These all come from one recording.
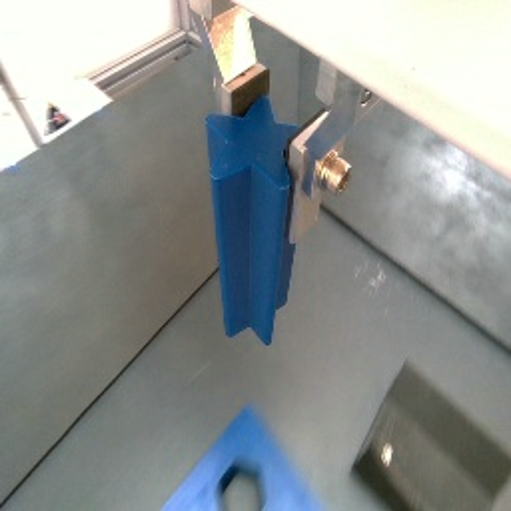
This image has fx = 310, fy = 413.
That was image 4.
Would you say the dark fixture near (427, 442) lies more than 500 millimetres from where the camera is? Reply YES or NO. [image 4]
NO.
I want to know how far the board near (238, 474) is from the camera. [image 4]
Somewhere near 317 millimetres.
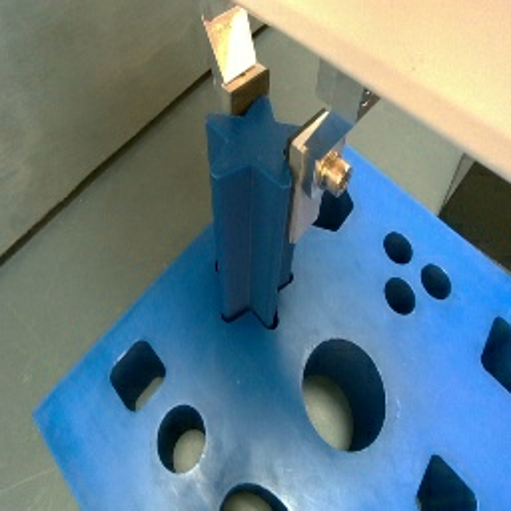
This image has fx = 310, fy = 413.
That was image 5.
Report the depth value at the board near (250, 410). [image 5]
Roughly 155 millimetres.
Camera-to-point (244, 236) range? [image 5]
Maybe 140 millimetres.
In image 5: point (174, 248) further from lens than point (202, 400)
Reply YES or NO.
YES.
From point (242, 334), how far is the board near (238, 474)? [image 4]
Roughly 128 millimetres in a straight line.
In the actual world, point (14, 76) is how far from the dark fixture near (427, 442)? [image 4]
Approximately 604 millimetres.
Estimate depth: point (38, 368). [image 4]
The depth is 329 millimetres.
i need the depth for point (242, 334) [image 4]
407 millimetres, roughly.
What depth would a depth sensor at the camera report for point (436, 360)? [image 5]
169 millimetres.
